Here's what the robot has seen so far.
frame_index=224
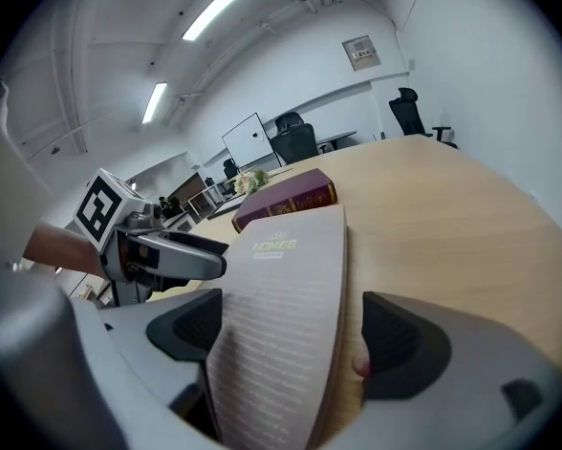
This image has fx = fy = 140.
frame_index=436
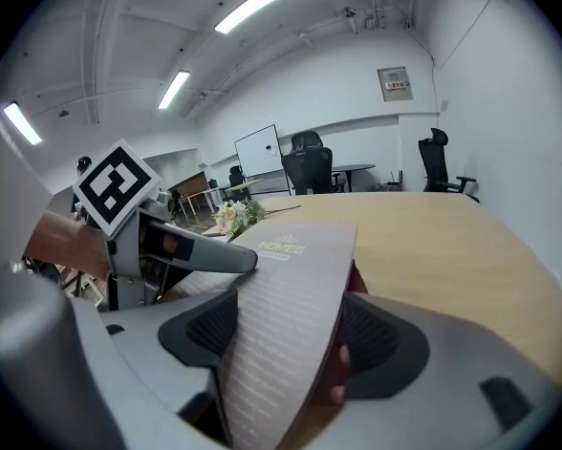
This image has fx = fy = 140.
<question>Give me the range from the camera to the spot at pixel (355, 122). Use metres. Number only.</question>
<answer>1.83</answer>
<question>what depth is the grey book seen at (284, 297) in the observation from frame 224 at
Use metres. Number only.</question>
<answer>0.11</answer>
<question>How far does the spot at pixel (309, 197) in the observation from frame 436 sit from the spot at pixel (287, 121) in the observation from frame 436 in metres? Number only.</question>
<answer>2.43</answer>
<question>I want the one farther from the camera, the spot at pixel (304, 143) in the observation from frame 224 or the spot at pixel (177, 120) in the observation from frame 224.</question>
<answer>spot at pixel (177, 120) in the observation from frame 224</answer>
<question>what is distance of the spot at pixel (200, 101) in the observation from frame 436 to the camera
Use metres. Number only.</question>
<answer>2.73</answer>
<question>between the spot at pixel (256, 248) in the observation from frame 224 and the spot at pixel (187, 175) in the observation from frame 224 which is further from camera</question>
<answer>spot at pixel (187, 175) in the observation from frame 224</answer>
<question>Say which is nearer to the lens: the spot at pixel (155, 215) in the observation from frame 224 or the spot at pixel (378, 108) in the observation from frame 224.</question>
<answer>spot at pixel (155, 215) in the observation from frame 224</answer>
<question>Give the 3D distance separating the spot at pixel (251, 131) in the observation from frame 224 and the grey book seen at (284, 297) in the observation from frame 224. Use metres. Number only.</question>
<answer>3.28</answer>
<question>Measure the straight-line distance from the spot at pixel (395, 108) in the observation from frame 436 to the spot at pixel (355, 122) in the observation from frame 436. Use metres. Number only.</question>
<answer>0.65</answer>
